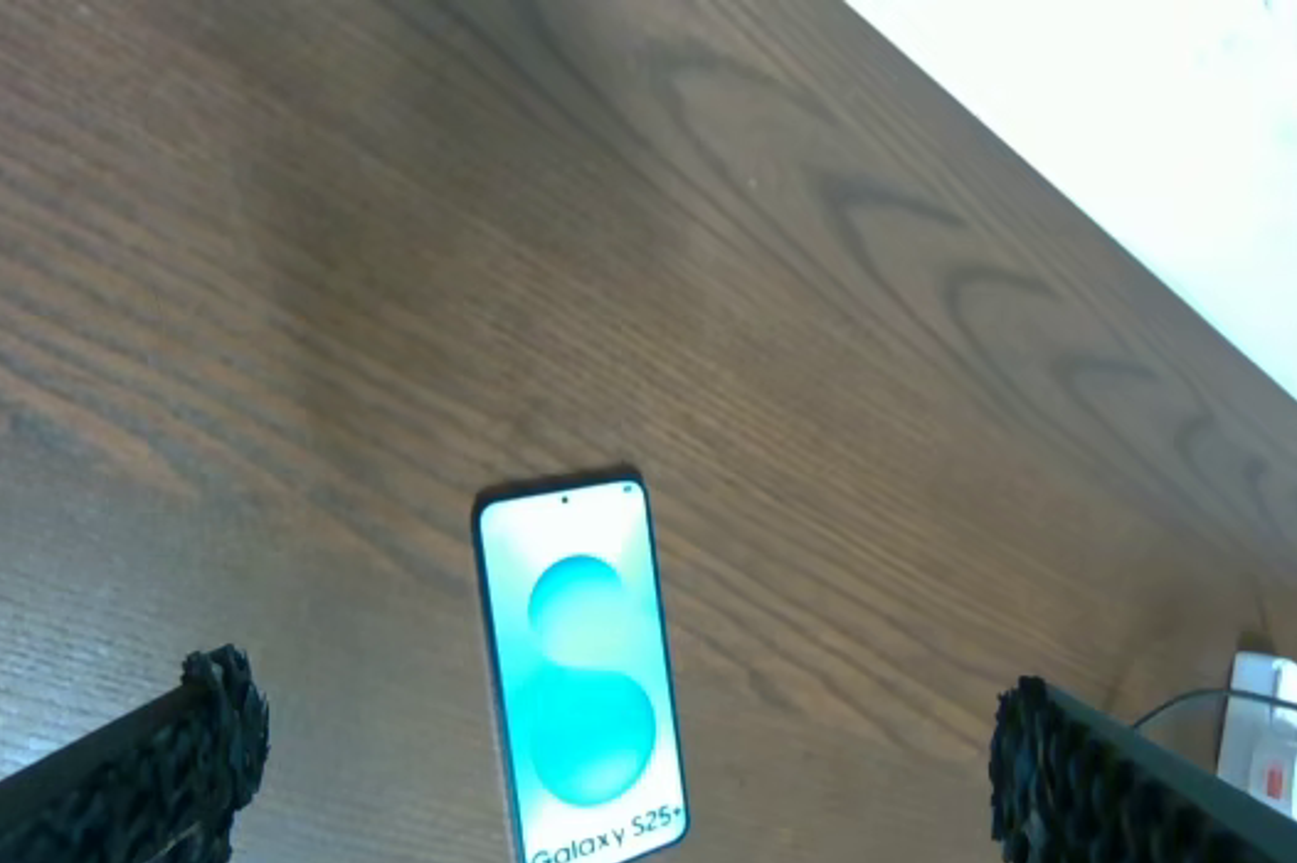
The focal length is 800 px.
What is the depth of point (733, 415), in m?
0.373
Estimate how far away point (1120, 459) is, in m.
0.513
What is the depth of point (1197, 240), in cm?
49.9
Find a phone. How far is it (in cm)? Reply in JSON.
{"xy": [563, 528], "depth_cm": 32.3}
